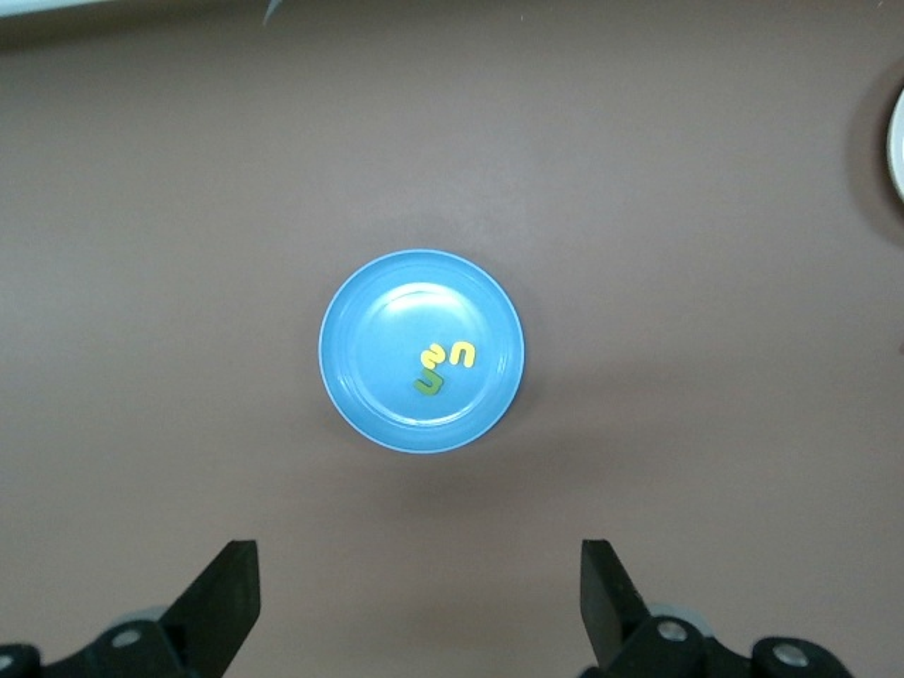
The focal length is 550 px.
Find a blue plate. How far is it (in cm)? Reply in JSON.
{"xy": [421, 338], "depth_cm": 54.4}
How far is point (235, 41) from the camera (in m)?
0.52
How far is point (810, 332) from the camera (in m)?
0.53
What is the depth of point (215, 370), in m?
0.56
